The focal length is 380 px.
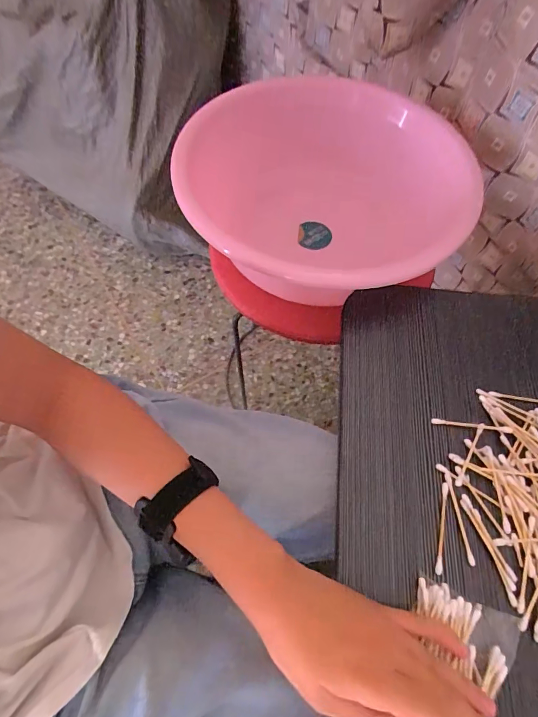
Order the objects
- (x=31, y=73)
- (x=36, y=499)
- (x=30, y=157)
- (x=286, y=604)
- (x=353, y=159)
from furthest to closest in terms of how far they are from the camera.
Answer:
(x=30, y=157) > (x=31, y=73) > (x=353, y=159) > (x=36, y=499) > (x=286, y=604)

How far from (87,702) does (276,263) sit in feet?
1.246

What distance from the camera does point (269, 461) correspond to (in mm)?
356

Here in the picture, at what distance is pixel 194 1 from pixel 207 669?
0.975 meters

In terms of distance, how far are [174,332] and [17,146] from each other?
0.599 meters

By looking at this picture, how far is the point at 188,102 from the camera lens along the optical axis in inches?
31.53

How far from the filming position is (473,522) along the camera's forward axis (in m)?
0.292

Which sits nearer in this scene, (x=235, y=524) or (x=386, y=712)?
(x=386, y=712)

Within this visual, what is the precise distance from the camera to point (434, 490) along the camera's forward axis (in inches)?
12.20

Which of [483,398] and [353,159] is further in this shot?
[353,159]

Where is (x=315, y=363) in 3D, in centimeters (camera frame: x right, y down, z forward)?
(11.6, 1.3, 92.7)

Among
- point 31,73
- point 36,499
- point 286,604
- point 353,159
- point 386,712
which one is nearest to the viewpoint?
point 386,712

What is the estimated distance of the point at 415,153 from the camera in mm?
477

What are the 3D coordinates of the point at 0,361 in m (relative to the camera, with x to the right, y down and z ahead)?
(-0.181, 0.002, 0.271)

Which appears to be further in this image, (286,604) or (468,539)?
(468,539)

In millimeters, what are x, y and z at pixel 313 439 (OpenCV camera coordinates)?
(44, 80, 366)

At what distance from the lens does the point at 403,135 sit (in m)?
0.480

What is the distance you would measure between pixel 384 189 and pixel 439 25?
23.1cm

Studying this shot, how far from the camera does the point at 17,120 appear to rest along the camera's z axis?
0.930 meters

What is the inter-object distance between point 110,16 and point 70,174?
356 mm

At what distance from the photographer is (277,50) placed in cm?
82.9

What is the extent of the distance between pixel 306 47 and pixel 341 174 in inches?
17.52

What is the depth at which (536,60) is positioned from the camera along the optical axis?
0.398 metres
